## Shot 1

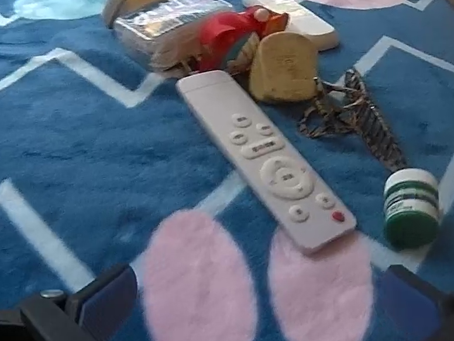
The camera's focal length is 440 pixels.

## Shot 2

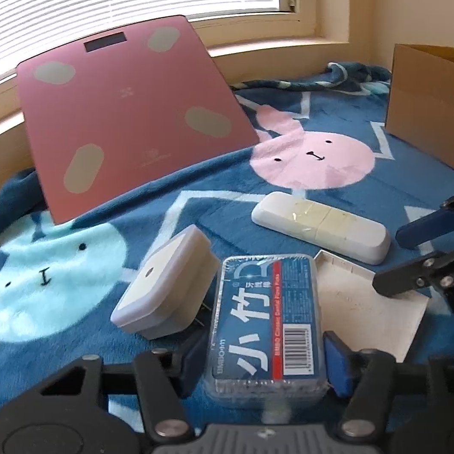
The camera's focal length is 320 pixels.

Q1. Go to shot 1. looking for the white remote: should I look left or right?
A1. right

